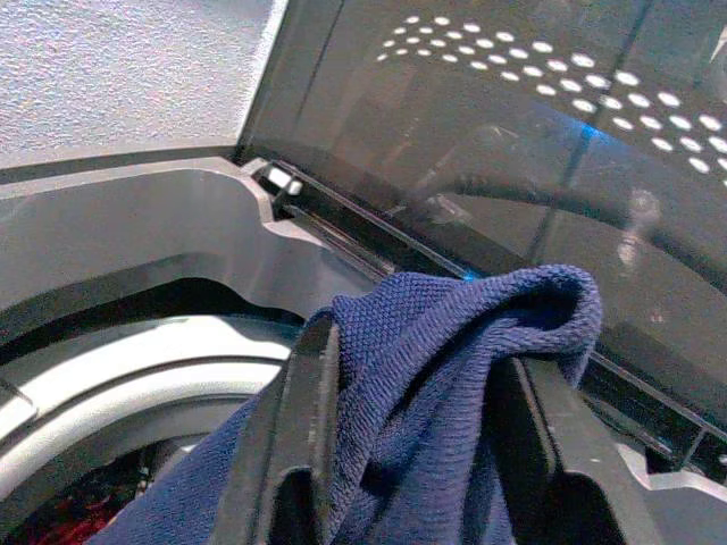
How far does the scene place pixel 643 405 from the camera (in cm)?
26.6

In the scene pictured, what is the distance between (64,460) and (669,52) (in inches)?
17.05

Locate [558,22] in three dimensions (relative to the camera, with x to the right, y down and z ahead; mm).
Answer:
(111, -140, 261)

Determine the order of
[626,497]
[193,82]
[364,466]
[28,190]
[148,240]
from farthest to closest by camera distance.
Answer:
[193,82] → [148,240] → [28,190] → [364,466] → [626,497]

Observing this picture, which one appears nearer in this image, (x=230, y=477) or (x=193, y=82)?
(x=230, y=477)

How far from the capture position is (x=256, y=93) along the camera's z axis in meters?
0.35

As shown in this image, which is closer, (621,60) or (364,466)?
(364,466)

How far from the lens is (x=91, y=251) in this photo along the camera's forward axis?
27.5cm

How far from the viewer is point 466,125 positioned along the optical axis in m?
0.29

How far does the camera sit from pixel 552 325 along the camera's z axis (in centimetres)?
8.4

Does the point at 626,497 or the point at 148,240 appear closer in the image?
the point at 626,497

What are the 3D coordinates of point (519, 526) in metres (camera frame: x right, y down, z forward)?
(0.025, 0.042, 0.074)

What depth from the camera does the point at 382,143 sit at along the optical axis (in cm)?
32.1

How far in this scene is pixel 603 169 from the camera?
262 mm

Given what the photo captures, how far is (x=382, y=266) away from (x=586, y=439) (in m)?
0.25

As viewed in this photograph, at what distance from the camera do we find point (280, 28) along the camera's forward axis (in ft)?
1.10

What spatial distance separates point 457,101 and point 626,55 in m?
0.10

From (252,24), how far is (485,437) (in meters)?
0.55

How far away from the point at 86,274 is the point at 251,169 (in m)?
0.13

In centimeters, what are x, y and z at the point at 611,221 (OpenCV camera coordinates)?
(14.2, -2.6, 26.4)

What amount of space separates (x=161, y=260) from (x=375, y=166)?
16.3 centimetres

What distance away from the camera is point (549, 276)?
0.08 metres

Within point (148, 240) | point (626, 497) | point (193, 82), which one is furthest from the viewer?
point (193, 82)
